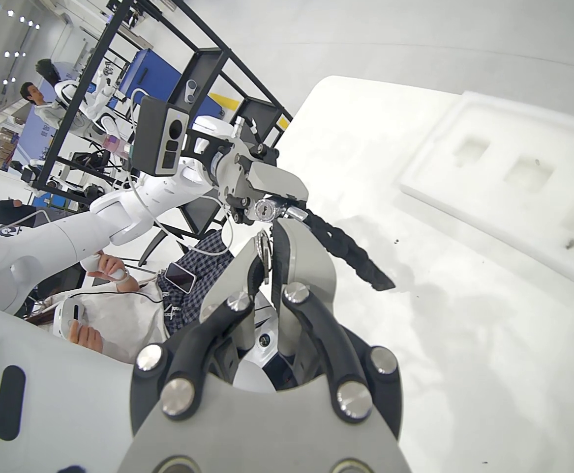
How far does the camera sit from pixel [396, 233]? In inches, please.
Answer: Close to 18.1 in.
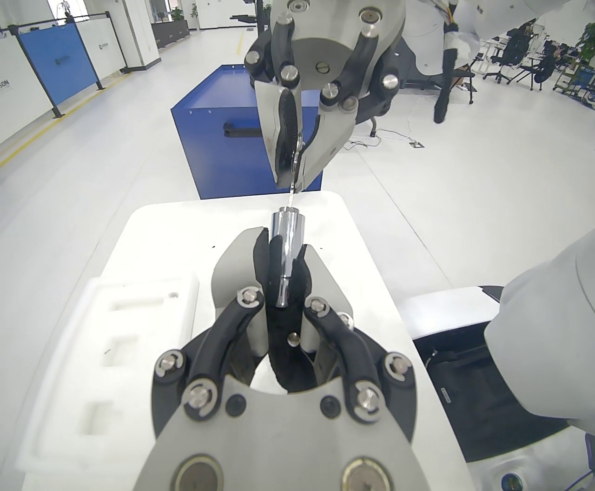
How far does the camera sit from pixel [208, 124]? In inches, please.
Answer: Close to 22.5 in.
